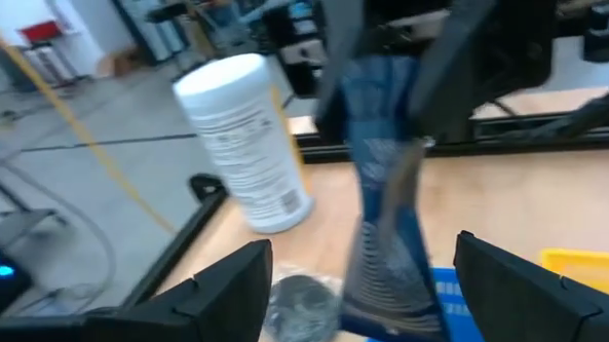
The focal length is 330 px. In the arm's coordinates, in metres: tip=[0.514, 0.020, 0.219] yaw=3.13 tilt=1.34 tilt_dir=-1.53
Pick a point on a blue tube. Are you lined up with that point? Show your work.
Blue tube: pixel (385, 225)
Spot straight below the gripper: (362, 246)
Offset right in the picture ~ 0.009 m
Offset up in the picture ~ -0.002 m
Picture right, in the arm's axes = (cos(yaw), sin(yaw)) = (cos(3.13), sin(3.13)) = (-1.000, 0.012)
Picture up, in the arm's axes = (-sin(yaw), cos(yaw)) = (-0.012, -1.000)
Move = offset right * picture right + offset up * picture up = 0.009 * (-1.000, 0.012) + (-0.002) * (-0.012, -1.000) = (-0.009, 0.002) m
Goal = tip + move = (0.514, 0.020) + (-0.009, 0.002) = (0.505, 0.022) m
Length of the move = sqrt((-0.009)**2 + 0.002**2) = 0.009 m
Lined up (within 0.02 m)? 0.009 < 0.02, so yes
